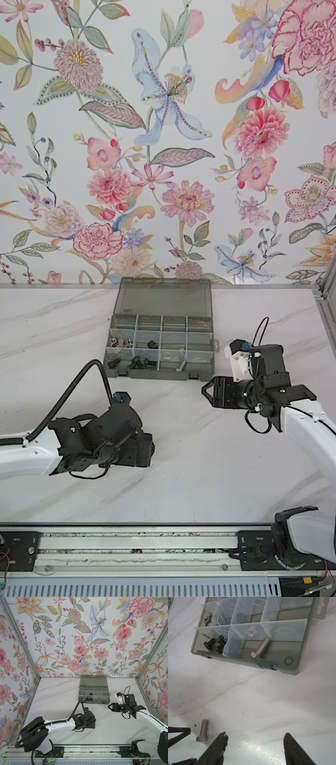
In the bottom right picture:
> how far ahead along the gripper direction is the organizer box located at <247, 660>
(in metres) No need to be exact. Digits only.
0.12
> Quick one: lateral offset from the jaws to the organizer box located at <247, 660>? (in metres) No need to be exact. Digits only. Positive means right.
-0.01
> Going by the picture from the wrist, should the gripper shift up or shift down to point at the organizer box located at <247, 660>?
up
